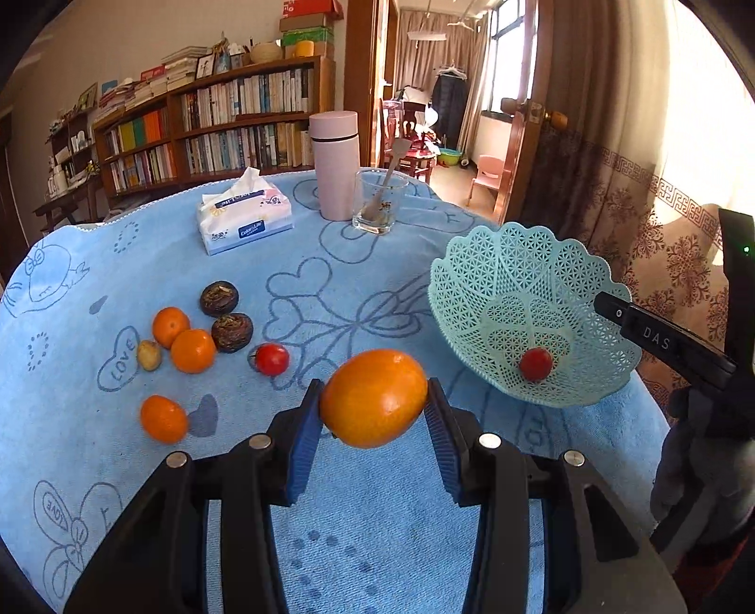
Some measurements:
(1) Taking the dark brown fruit at (x=231, y=331) as the fixed target, in which direction, right or left, must the red tomato at (x=536, y=365) travel within the frame?
Solution: left
(2) Does moving the smooth orange fruit at (x=371, y=401) to where the red tomato at (x=536, y=365) is mean moving it farther from the camera or closer to the camera?
Solution: farther
(3) When the teal basket at (x=507, y=291) is moved to the smooth orange fruit at (x=371, y=401), is the motion up or down in the image?
Solution: down
(4) In camera depth, does carrying the dark brown fruit at (x=231, y=331) to the smooth orange fruit at (x=371, y=401) take it farther from the lens or closer to the lens?
Solution: closer
(5) Compared with the teal basket at (x=507, y=291), which side is the smooth orange fruit at (x=371, y=401) on in the image, left or right?
Solution: left
(6) Is the smooth orange fruit at (x=371, y=401) more than 50 mm wide from edge to edge? True or false?
Solution: false
